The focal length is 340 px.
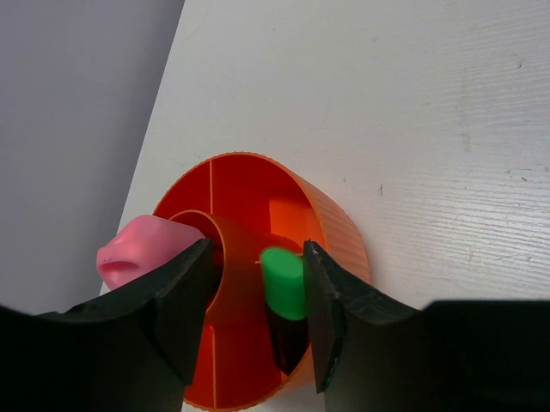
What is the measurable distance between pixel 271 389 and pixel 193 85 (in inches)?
13.68

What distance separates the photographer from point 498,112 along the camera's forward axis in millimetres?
220

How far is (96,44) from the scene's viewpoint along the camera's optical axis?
42.3 cm

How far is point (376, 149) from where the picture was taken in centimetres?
26.1

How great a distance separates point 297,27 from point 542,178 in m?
0.254

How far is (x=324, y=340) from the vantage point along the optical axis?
8.9 centimetres

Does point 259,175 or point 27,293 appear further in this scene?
point 27,293

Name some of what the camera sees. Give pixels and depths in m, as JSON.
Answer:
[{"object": "green cap", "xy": [284, 281], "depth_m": 0.171}, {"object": "grey wall", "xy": [77, 129], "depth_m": 0.417}, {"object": "pink highlighter", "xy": [141, 249], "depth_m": 0.147}, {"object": "red-orange cup", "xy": [334, 223], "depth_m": 0.193}]

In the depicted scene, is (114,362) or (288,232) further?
(288,232)

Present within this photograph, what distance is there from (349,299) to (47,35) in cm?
46.0

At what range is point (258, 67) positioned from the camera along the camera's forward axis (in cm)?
35.7

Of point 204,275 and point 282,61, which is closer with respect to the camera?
point 204,275

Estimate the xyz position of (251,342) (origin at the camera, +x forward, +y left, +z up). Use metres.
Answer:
(0.210, 0.011, -0.083)

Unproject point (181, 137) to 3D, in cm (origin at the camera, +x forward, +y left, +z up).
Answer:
(40.1, 10.3, 8.5)

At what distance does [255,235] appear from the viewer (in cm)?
19.6

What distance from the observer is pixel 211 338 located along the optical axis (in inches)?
8.11

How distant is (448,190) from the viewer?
0.741ft

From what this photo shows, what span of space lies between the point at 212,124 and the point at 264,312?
0.246 meters
